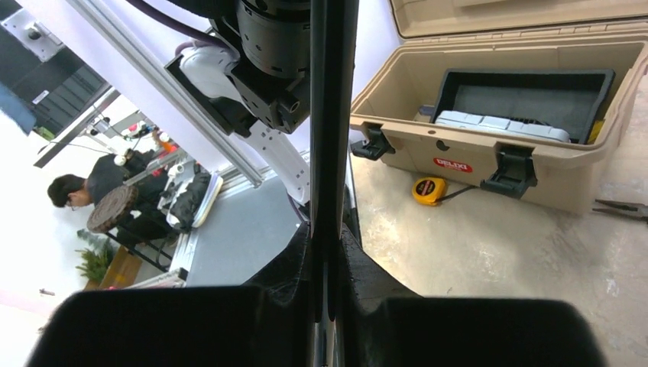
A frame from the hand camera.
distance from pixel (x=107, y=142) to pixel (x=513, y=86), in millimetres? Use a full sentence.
Between pixel (x=107, y=142) and pixel (x=513, y=86), the distance is 1378 mm.
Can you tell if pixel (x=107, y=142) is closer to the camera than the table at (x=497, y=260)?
no
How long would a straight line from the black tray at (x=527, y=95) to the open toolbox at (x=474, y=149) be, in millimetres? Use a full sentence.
From the black tray at (x=527, y=95) to the open toolbox at (x=474, y=149) it is 223 mm.
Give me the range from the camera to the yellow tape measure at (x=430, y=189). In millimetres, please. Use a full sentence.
The camera depth at the yellow tape measure at (x=430, y=189) is 661 mm.
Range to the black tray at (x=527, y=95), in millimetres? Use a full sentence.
Along the camera's viewing axis, the black tray at (x=527, y=95) is 604 mm out.
